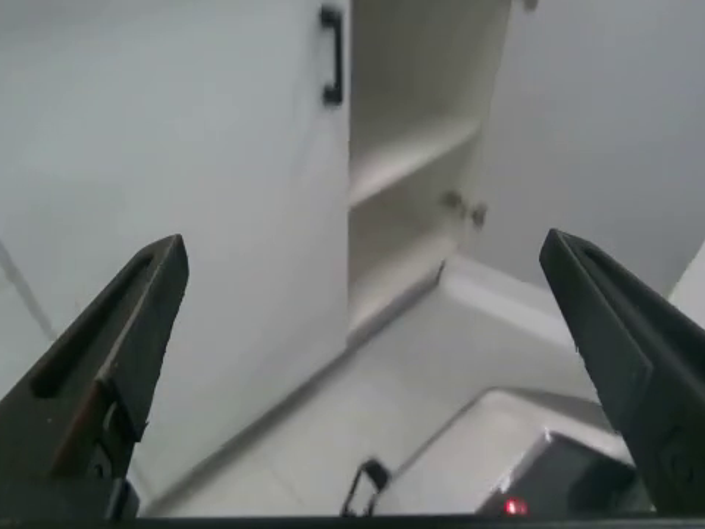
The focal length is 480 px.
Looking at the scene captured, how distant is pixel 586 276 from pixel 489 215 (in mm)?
895

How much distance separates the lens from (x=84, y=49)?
330 millimetres

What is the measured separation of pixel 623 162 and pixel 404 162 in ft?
1.14

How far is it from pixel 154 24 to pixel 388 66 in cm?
66.6

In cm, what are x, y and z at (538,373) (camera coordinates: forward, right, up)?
(99.1, 37.6, -22.3)

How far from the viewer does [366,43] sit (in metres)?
0.96

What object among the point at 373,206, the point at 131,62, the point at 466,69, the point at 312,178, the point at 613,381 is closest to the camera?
the point at 613,381

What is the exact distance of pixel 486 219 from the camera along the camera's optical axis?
0.98 m

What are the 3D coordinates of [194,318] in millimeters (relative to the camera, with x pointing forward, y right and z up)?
(546, -184, -62)

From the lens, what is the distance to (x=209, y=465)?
0.80 m

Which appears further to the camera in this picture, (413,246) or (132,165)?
(413,246)

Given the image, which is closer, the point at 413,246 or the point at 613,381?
the point at 613,381

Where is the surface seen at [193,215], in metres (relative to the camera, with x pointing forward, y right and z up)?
(0.477, -0.162, 0.050)

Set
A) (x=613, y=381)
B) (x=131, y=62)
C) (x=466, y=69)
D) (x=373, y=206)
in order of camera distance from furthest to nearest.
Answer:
(x=373, y=206)
(x=466, y=69)
(x=131, y=62)
(x=613, y=381)

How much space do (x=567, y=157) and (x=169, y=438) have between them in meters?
0.76

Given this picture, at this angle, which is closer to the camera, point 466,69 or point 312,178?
point 312,178

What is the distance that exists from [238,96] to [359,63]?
2.018 ft

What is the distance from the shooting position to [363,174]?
0.79 m

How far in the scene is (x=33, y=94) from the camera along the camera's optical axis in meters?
0.32

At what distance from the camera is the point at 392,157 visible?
0.83m

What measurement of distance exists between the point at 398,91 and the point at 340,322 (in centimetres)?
48.0

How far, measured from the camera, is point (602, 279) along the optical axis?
0.11m

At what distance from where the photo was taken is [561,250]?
0.13m
